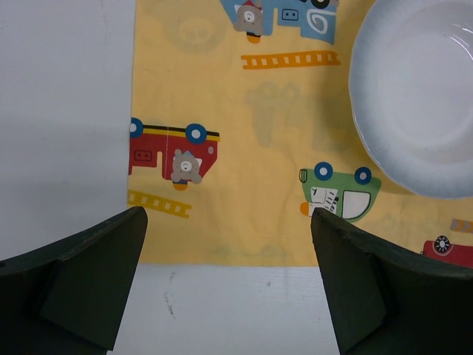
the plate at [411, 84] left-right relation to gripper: right
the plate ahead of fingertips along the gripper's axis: 16.1 centimetres
